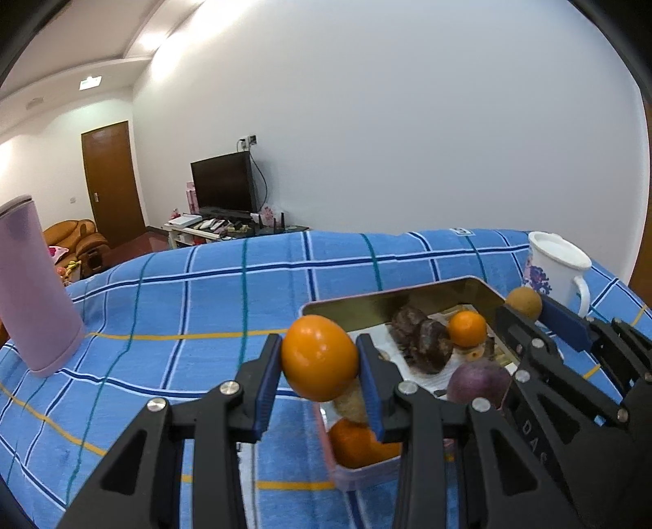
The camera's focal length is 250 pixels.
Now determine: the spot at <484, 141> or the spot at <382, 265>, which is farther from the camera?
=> The spot at <484, 141>.
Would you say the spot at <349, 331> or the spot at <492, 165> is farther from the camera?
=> The spot at <492, 165>.
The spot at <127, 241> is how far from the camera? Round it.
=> ~129 inches.
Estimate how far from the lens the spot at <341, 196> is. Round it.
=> ~54 inches.
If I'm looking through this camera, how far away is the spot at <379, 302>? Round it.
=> ~9 inches.
